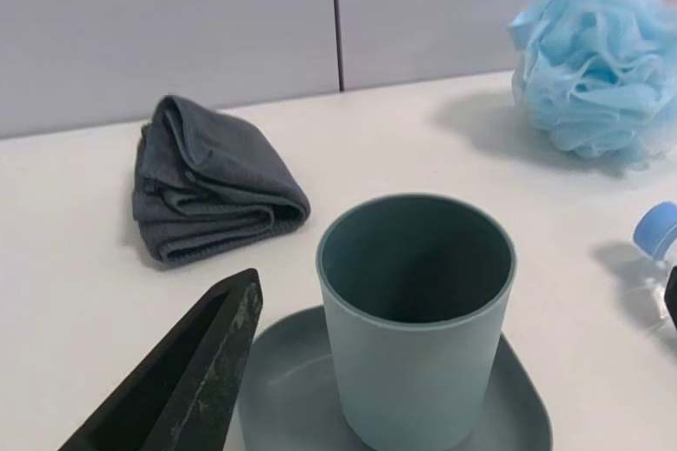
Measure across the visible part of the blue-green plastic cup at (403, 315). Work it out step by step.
Physical size ≈ 11.2 cm
Edge pixels: (371, 447), (433, 195)
Size in pixels = √((433 − 371)² + (447 − 195)²) = 260 px
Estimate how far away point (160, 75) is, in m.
0.45
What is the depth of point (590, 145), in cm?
40.8
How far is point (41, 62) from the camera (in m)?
0.41
